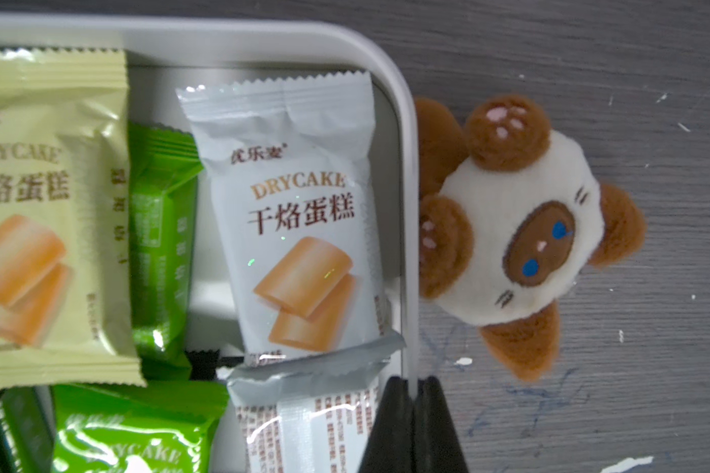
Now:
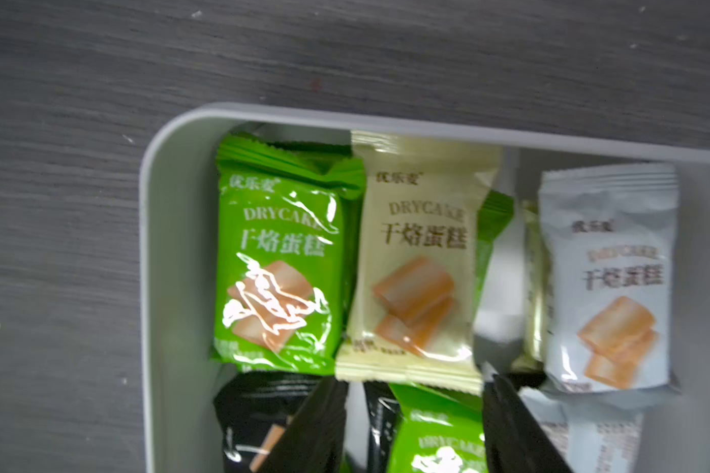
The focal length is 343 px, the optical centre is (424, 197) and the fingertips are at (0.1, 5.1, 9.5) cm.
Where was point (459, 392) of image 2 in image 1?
[124, 387]
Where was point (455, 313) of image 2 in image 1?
[70, 284]
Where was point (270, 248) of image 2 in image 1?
out of view
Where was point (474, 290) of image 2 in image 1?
[123, 253]
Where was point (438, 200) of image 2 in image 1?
[32, 140]
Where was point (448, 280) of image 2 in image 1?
[55, 243]
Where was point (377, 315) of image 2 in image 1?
out of view
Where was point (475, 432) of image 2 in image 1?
[169, 432]
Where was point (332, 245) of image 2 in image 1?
out of view
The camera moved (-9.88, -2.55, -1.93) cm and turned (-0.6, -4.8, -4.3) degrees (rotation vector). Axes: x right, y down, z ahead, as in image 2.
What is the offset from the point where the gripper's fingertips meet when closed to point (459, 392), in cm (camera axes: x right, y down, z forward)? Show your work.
Same point in image 1: (124, 387)
Lens distortion: small
Corrected for the turn = (124, 387) rotated by (0.6, 4.8, 4.3) degrees = (161, 350)
Shift in x = 161 − 459 = -298 px
Pixels from centre = 161 − 424 = -263 px
Depth = (focal length × move right − pixels from centre × move ahead) / shift = (343 × (-9.88) − (-263) × (-1.93)) / (-298) = (-3388.84 − 507.59) / (-298) = -3896.43 / (-298) = 13.1 cm
Right of the camera ≈ 1.3 cm
Down from the camera ≈ 7.0 cm
Offset = (right, down, depth) − fingertips = (1.3, 7.0, 13.1) − (0.1, 5.1, 9.5) = (1.2, 1.9, 3.6) cm
Between the fingers? no
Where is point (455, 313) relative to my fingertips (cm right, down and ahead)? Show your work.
Same point in image 1: (70, 284)
Lens distortion: small
Corrected for the turn = (70, 284) rotated by (0.6, 4.8, 4.3) degrees = (121, 250)
Shift in x = 121 − 455 = -334 px
Pixels from centre = 121 − 424 = -303 px
Depth = (focal length × move right − pixels from centre × move ahead) / shift = (343 × (-9.88) − (-303) × (-1.93)) / (-334) = (-3388.84 − 584.79) / (-334) = -3973.63 / (-334) = 11.9 cm
Right of the camera ≈ 1.1 cm
Down from the camera ≈ 3.7 cm
Offset = (right, down, depth) − fingertips = (1.1, 3.7, 11.9) − (0.1, 5.1, 9.5) = (1.0, -1.4, 2.4) cm
Between the fingers? no
